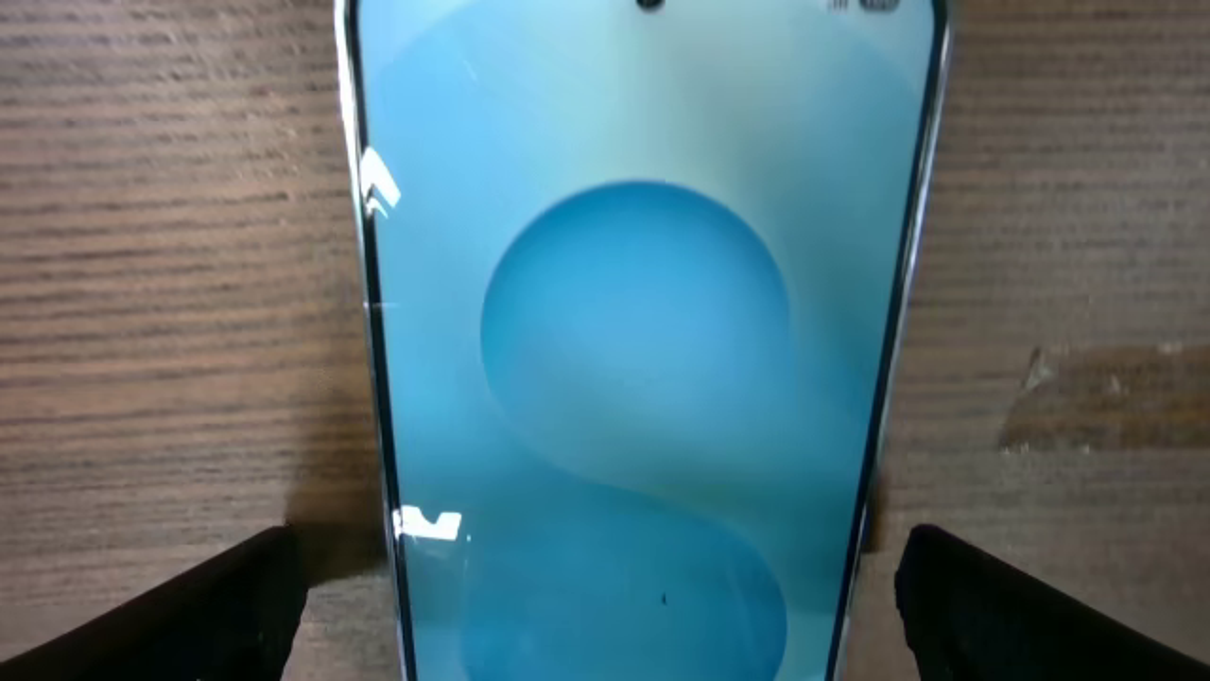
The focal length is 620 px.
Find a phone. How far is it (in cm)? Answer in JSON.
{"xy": [639, 163], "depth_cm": 7.8}
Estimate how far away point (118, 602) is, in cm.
9.8
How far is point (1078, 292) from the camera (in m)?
0.090
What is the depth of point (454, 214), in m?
0.079
